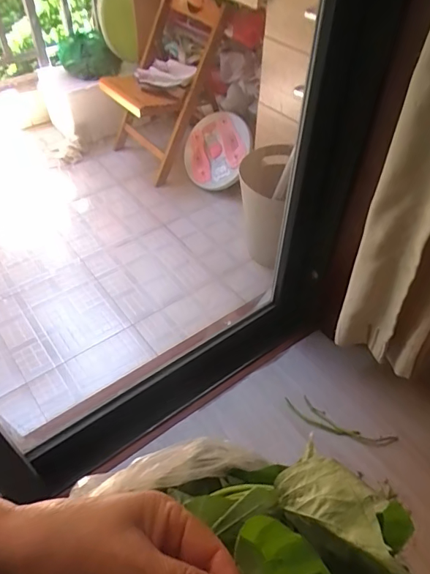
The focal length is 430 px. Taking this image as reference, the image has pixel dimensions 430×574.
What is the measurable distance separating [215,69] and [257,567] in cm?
169.1

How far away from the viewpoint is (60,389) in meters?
1.07

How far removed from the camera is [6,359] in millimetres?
1112

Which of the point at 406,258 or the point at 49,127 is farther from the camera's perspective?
the point at 49,127

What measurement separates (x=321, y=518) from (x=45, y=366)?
996mm

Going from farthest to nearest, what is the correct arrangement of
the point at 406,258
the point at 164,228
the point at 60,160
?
the point at 60,160
the point at 164,228
the point at 406,258

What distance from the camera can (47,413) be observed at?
105.8cm

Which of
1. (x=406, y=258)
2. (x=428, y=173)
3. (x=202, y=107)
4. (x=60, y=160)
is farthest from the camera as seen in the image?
(x=60, y=160)

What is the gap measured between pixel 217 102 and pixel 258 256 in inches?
28.58

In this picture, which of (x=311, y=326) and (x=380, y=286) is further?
(x=311, y=326)

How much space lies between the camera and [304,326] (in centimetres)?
102.7

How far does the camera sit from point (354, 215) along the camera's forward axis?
2.964 feet

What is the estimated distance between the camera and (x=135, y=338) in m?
1.15

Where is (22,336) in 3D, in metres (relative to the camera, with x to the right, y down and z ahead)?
(-0.514, 0.132, 1.161)

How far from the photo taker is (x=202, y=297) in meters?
1.24

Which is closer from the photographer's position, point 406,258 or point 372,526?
point 372,526

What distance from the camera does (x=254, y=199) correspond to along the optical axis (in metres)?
1.32

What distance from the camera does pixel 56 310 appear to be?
1.23 metres

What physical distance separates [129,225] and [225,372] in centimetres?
71.3

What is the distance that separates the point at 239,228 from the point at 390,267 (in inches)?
26.32

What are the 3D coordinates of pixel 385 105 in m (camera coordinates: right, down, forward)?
(0.296, -0.315, 0.753)

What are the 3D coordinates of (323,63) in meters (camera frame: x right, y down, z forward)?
(0.171, -0.351, 0.684)

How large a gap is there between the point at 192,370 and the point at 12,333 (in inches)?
21.42
